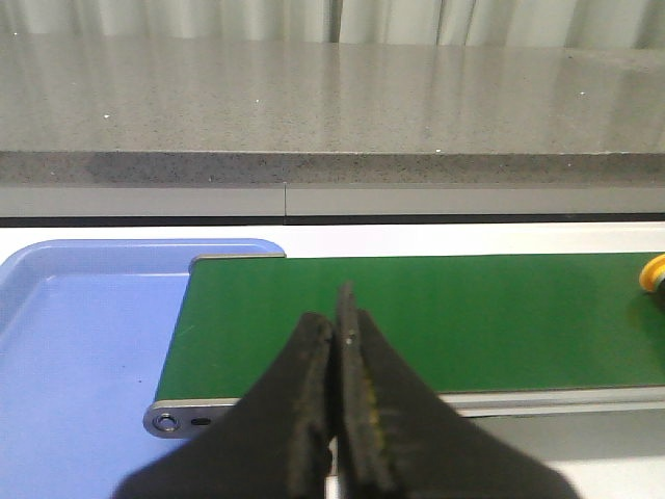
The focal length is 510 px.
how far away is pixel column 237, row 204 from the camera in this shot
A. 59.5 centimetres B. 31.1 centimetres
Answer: A
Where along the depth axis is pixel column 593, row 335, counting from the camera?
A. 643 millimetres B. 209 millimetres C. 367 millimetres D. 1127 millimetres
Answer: C
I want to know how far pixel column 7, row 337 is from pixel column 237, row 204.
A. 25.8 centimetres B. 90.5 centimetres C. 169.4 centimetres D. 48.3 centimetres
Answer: A
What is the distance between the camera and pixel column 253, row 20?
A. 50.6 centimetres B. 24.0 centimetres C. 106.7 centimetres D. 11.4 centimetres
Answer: C
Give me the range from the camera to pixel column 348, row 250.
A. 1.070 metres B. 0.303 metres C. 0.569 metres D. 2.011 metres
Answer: C
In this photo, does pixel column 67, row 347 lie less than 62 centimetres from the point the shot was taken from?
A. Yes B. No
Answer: A
